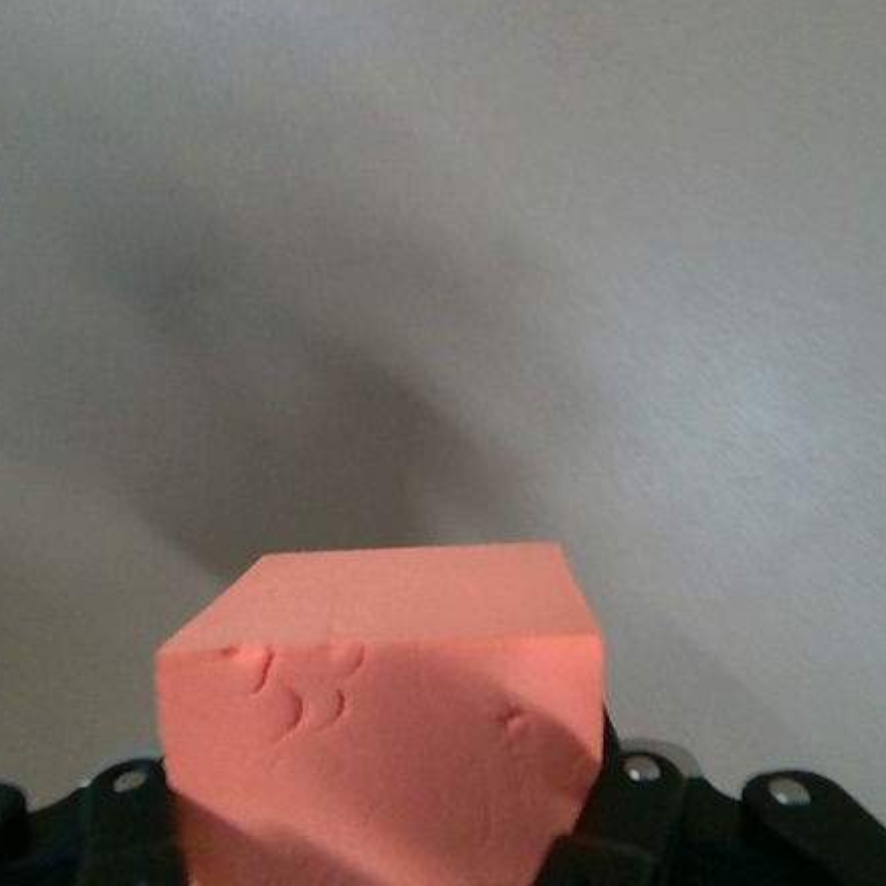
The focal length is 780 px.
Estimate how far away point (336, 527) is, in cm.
24.3
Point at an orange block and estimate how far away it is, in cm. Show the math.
Location: (382, 715)
Opposite edges: (160, 715), (602, 715)
Size in the image = 602 − 160 = 442 px
Actual size ≈ 5.9 cm
Depth = focal length × actual size ÷ size in the image = 780 × 5.9 ÷ 442 = 10.4 cm
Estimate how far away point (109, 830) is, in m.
0.10
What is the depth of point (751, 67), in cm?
22.0
